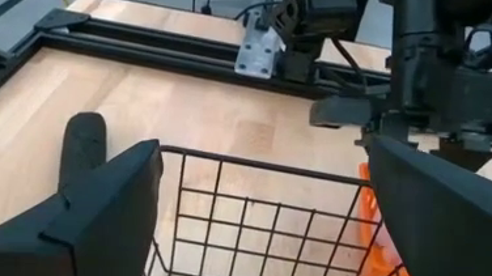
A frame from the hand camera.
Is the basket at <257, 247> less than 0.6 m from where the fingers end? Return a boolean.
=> true
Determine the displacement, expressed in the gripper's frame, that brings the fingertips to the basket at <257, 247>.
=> right 0.016 m, down 0.225 m, forward 0.215 m
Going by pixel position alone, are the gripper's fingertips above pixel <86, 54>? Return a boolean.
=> false
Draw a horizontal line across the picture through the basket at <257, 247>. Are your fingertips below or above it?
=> above
